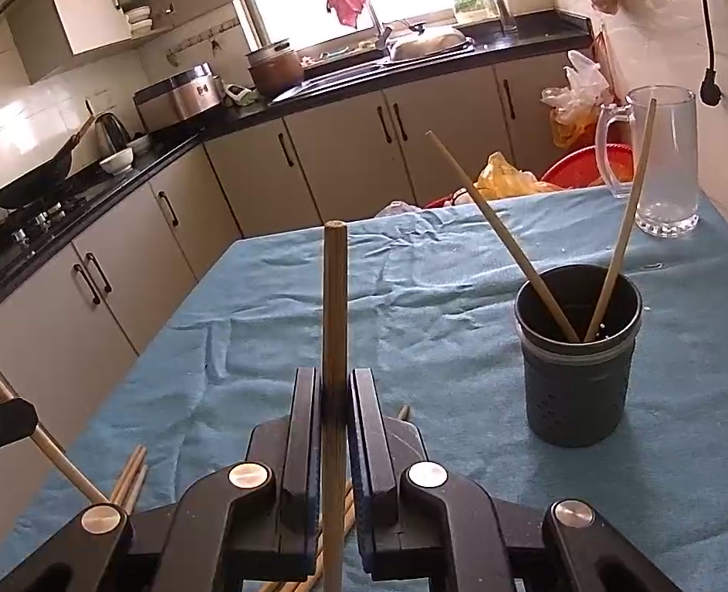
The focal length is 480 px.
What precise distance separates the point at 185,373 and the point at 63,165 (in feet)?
3.718

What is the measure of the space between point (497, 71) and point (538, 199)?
3.060 ft

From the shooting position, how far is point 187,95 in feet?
5.131

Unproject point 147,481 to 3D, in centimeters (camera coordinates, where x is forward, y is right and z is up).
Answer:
(36.7, -18.7, -16.9)

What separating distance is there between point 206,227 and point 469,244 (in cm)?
133.0

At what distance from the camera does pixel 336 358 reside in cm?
11.4

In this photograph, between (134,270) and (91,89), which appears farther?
(91,89)

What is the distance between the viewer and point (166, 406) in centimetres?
45.0

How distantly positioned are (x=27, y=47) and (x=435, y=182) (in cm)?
166.5

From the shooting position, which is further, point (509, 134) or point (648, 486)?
point (509, 134)

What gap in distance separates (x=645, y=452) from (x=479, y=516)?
274 millimetres

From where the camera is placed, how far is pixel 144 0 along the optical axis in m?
1.765

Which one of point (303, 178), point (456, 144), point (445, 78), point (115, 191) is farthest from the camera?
point (303, 178)

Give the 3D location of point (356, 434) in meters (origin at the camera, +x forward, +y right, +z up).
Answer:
(0.098, -0.001, -0.029)

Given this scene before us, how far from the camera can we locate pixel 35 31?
1.258 m

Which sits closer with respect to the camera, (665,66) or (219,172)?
(665,66)

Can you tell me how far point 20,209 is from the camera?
120.5 cm

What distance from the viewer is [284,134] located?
1.587 meters

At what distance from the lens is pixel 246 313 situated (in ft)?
1.838

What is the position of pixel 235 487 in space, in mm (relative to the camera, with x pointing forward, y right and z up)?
(76, -22, -34)

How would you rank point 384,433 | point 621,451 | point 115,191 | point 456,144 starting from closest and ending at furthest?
1. point 384,433
2. point 621,451
3. point 115,191
4. point 456,144

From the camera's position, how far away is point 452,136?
147.5 centimetres

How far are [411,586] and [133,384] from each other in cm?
39.0
